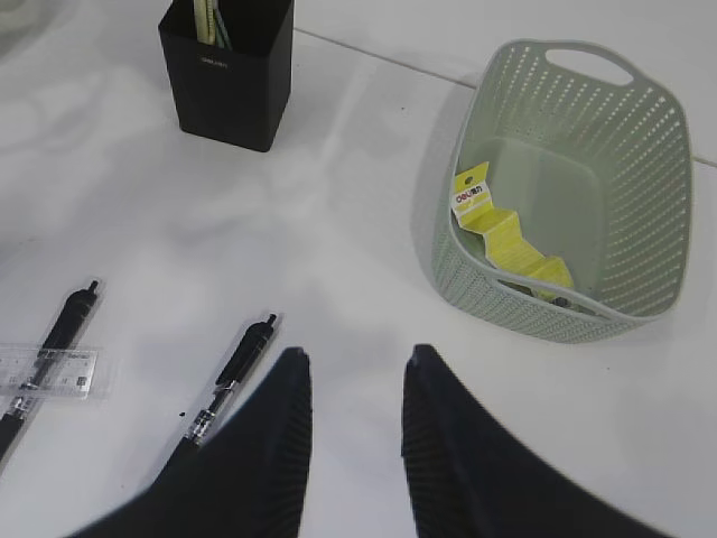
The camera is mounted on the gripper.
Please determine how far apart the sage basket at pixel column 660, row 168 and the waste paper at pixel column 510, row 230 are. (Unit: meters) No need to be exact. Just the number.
0.12
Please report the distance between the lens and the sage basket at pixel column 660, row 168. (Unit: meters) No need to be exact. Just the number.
0.41
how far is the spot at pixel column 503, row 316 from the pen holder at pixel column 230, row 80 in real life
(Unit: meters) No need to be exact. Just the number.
0.25
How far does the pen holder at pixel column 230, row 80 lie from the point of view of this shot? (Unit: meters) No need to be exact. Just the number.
0.38
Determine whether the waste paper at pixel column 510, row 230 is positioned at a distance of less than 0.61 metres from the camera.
yes
